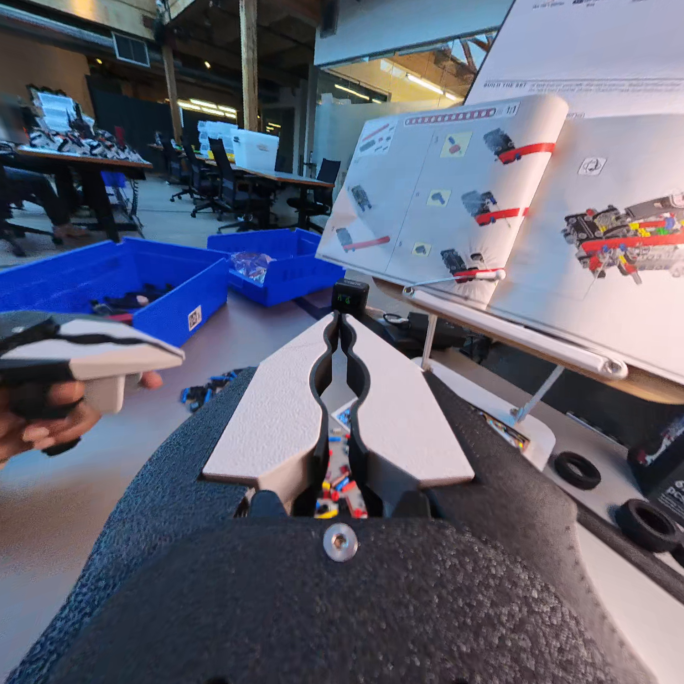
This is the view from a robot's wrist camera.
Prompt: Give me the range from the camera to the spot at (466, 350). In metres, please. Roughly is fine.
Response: Around 1.15 metres

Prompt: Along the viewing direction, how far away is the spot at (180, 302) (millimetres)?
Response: Around 415 millimetres

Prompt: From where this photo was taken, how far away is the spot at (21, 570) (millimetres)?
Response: Around 206 millimetres

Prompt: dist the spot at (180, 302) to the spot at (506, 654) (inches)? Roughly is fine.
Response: Around 18 inches

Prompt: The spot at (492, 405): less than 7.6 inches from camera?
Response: No

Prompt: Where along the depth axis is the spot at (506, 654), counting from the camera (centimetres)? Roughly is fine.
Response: Around 4 centimetres

